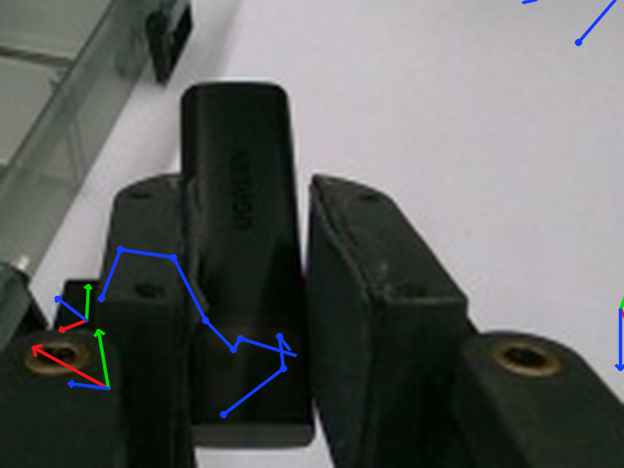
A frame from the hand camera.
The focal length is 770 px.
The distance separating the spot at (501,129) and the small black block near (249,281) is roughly 0.160 m.
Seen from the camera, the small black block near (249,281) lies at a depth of 0.100 m.
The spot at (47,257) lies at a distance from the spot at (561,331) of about 0.131 m.
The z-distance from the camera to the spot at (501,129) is 0.242 m.
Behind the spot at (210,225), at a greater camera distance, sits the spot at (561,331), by 0.096 m.
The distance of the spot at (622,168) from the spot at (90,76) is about 0.153 m.
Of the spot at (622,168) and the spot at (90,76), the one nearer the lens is the spot at (90,76).
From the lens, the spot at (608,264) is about 0.214 m away.
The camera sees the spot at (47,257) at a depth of 0.197 m.
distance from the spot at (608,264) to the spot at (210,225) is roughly 0.143 m
